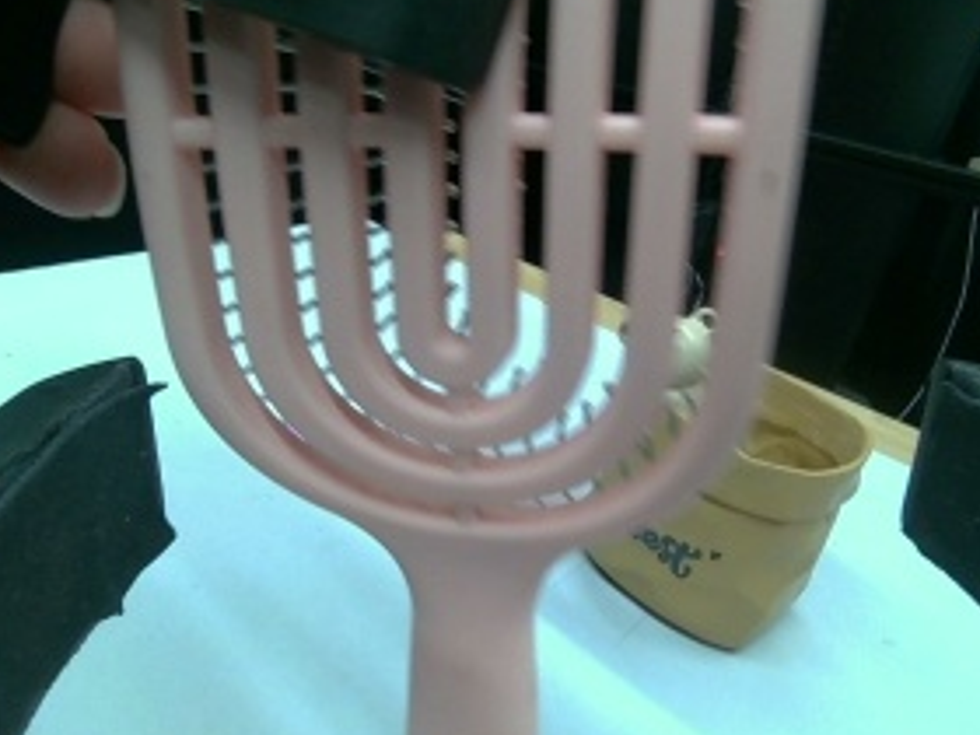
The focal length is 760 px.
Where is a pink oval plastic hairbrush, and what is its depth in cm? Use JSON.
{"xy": [390, 439], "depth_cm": 9.1}
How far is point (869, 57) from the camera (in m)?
1.37
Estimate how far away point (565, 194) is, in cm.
6.6
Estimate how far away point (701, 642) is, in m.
0.26
